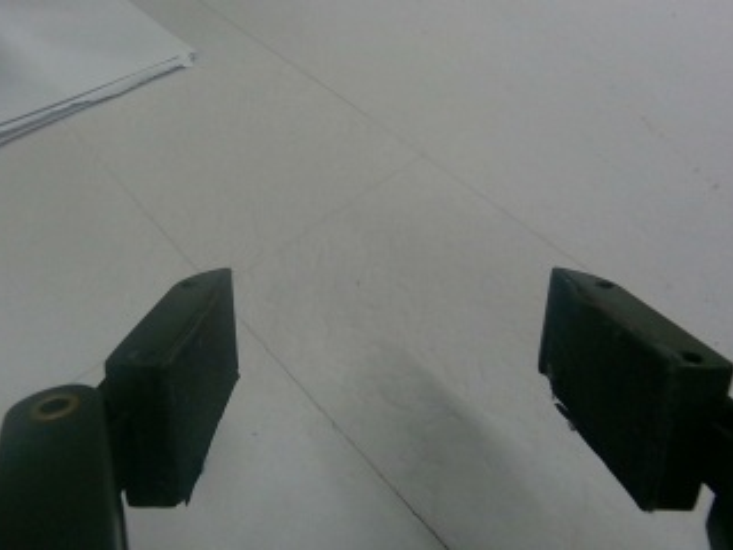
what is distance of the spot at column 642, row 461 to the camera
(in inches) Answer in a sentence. The spot at column 642, row 461 appears at a camera distance of 2.9 inches.
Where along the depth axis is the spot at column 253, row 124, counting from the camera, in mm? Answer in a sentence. The distance from the camera to the spot at column 253, row 124 is 190 millimeters.
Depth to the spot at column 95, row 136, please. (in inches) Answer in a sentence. From where the picture was taken, the spot at column 95, row 136 is about 7.1 inches away.
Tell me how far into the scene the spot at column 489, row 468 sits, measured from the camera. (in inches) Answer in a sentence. The estimated depth of the spot at column 489, row 468 from the camera is 4.8 inches.
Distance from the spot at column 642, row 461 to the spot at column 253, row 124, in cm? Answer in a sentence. The estimated distance from the spot at column 642, row 461 to the spot at column 253, row 124 is 16.7 centimeters.
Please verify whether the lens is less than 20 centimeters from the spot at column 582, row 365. yes
